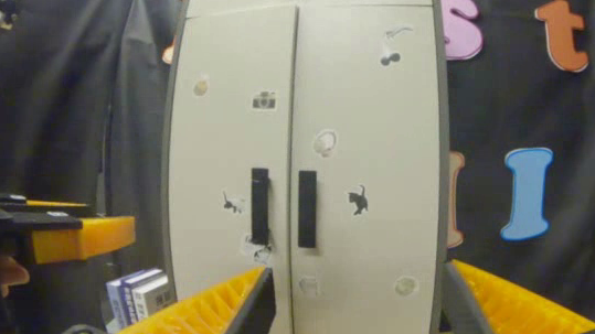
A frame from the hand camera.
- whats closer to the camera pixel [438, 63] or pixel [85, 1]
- Pixel [438, 63]
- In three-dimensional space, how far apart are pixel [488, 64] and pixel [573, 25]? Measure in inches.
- About 15.5 inches
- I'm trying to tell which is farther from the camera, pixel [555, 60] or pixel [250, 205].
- Pixel [555, 60]
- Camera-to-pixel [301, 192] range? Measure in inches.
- About 24.0 inches
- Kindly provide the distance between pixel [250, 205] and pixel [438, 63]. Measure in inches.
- About 18.0 inches
